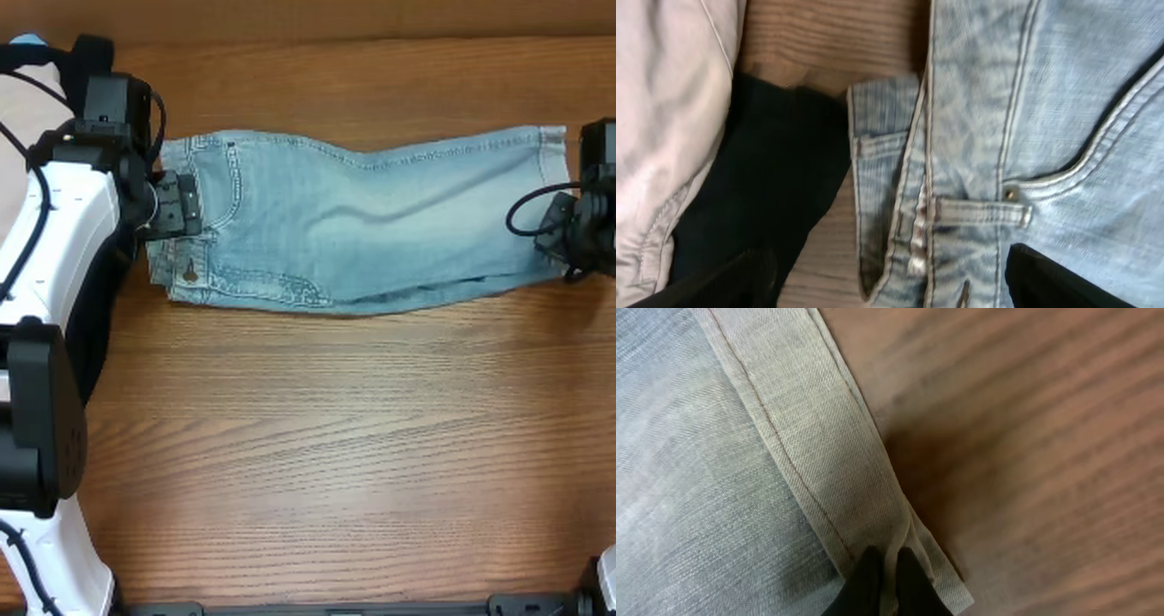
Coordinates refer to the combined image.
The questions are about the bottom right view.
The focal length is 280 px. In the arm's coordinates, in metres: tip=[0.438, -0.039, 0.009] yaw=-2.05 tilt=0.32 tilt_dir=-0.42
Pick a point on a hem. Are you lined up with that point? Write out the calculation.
Hem: pixel (830, 470)
Going straight down, the gripper lands at: (887, 553)
Gap right in the image ≈ -0.022 m
Gap up in the image ≈ 0.029 m
Image right, in the arm's axes = (cos(yaw), sin(yaw)) = (cos(-2.05), sin(-2.05)) = (-0.461, -0.887)
Image up, in the arm's axes = (-sin(yaw), cos(yaw)) = (0.887, -0.461)
Move = gap right * image right + gap up * image up = -0.022 * (-0.461, -0.887) + 0.029 * (0.887, -0.461) = (0.036, 0.006) m
Goal = tip + move = (0.438, -0.039) + (0.036, 0.006) = (0.474, -0.033) m
Distance to move = sqrt(0.036^2 + 0.006^2) = 0.036 m
Lined up (within 0.02 m)? 0.036 >= 0.02, so no
